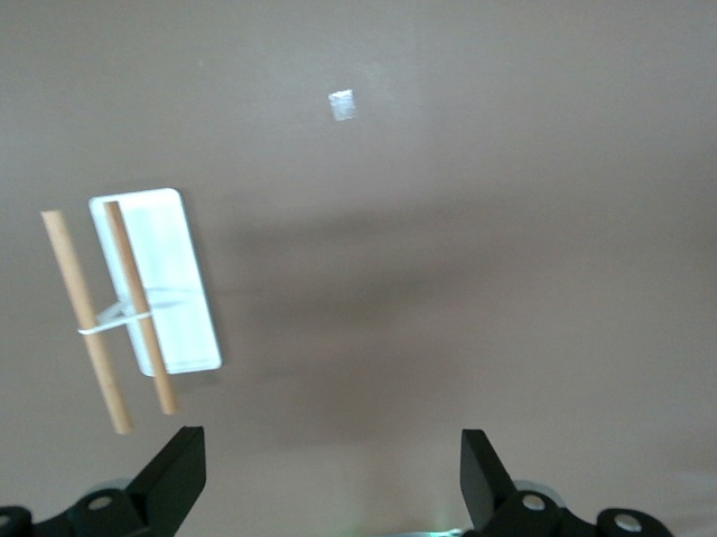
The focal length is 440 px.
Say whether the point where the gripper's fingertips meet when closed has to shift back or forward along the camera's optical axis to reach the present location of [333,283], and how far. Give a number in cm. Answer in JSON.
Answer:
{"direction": "forward", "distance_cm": 39.7}

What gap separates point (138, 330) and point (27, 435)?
24.3 centimetres

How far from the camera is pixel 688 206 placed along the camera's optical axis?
1.781ft

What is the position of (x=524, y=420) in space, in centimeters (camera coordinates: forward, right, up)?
(62.7, 23.7, -21.3)

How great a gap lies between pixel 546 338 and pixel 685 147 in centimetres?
28.8

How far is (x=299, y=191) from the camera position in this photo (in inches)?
20.76

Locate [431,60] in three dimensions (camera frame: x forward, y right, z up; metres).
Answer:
(0.488, 0.079, 0.240)

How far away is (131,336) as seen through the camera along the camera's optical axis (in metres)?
0.57

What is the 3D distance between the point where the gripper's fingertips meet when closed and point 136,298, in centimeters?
36.0

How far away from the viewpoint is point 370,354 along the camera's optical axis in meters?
0.59

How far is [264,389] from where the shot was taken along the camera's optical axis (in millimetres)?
603

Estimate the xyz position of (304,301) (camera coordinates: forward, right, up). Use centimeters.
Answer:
(56.7, -7.5, -3.7)

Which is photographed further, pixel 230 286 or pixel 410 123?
pixel 230 286

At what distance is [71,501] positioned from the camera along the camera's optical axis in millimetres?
651

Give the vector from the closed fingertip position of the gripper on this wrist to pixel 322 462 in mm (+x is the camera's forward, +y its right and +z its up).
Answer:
(477, -49, -219)

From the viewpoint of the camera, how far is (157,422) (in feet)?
2.02

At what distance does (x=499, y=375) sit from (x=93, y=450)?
0.59 meters

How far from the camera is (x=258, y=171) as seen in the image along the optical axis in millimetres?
519

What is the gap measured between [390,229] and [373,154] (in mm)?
93

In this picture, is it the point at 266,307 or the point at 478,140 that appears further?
the point at 266,307

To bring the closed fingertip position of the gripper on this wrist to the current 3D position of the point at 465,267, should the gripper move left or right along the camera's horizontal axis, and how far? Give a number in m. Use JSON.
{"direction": "right", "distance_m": 0.144}

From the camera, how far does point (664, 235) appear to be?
553 mm

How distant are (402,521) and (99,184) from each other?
25.45 inches

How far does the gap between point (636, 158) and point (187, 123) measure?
539 millimetres
